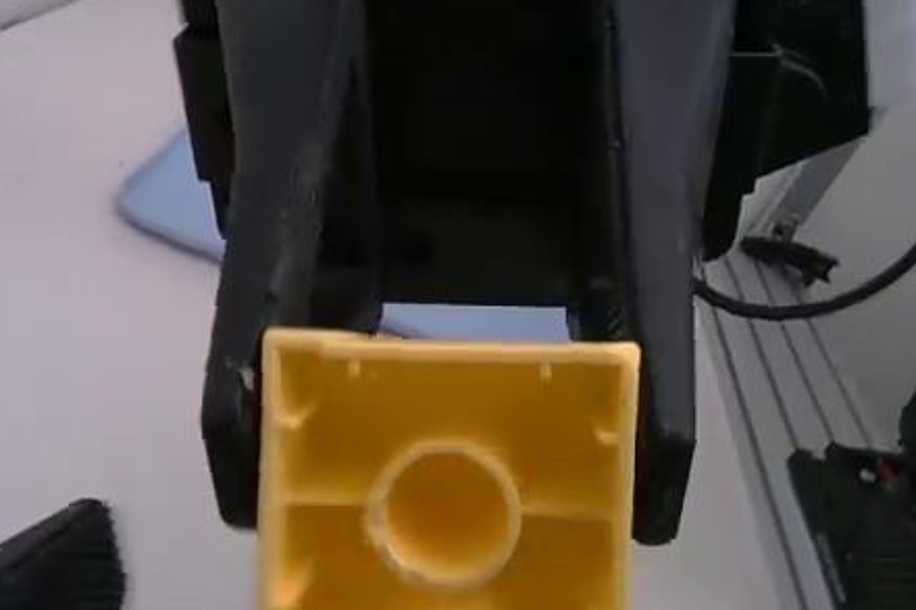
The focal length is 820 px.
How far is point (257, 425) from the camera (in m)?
0.068
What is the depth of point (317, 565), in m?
0.064
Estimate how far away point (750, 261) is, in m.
0.929
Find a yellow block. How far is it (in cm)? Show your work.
Location: (448, 479)
Endpoints: (260, 533), (626, 544)
Size in the image = sqrt((626 - 260)^2 + (544 - 533)^2) = 366 px
Actual size ≈ 2.9 cm
Depth = focal length * actual size / size in the image = 820 * 2.9 / 366 = 6.5 cm
